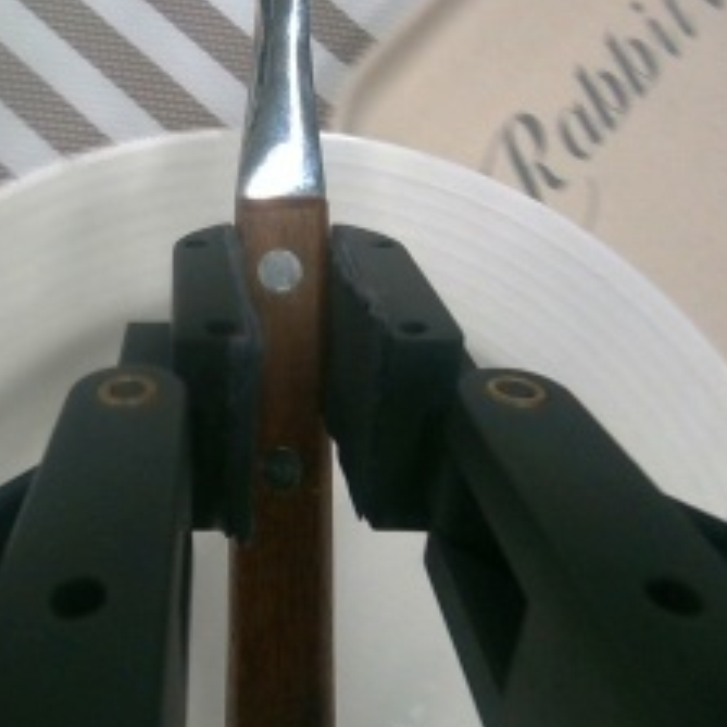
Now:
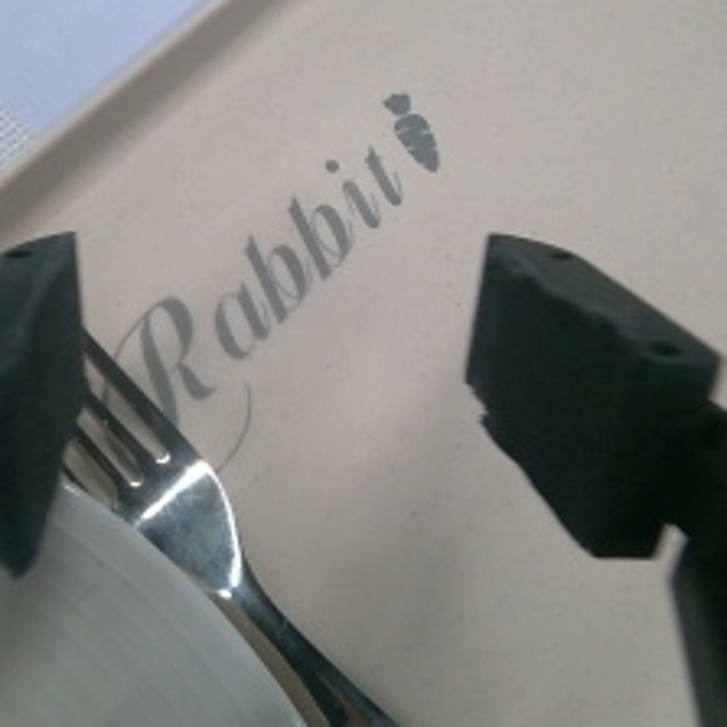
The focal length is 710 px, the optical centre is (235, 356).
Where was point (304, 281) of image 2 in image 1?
[625, 98]
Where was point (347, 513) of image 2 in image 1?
[677, 272]
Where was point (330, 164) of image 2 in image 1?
[635, 5]
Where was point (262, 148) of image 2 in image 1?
out of view
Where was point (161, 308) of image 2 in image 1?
[518, 121]
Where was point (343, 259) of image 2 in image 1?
[654, 80]
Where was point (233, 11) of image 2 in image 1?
out of view
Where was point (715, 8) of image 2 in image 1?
out of view
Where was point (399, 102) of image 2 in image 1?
out of view
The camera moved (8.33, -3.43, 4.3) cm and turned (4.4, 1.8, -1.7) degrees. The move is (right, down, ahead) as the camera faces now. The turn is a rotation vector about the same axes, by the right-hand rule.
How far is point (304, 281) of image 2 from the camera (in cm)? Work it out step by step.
Match in image 1: (625, 98)
Lens distortion: small
Corrected for the turn = (625, 98) rotated by (-4.4, -1.8, 1.7) degrees = (594, 173)
Parallax in x = 594 - 304 = 290 px
Pixels from centre = 594 - 235 = 359 px
Depth = (focal length × move right - pixels from centre × move ahead) / parallax = (710 × 8.33 - 359 × 4.3) / 290 = (5914.3 - 1543.7) / 290 = 4370.6 / 290 = 15.1 cm
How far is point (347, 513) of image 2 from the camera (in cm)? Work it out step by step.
Match in image 1: (677, 272)
Lens distortion: small
Corrected for the turn = (677, 272) rotated by (-4.4, -1.8, 1.7) degrees = (646, 340)
Parallax in x = 646 - 347 = 299 px
Pixels from centre = 646 - 235 = 411 px
Depth = (focal length × move right - pixels from centre × move ahead) / parallax = (710 × 8.33 - 411 × 4.3) / 299 = (5914.3 - 1767.3) / 299 = 4147 / 299 = 13.9 cm
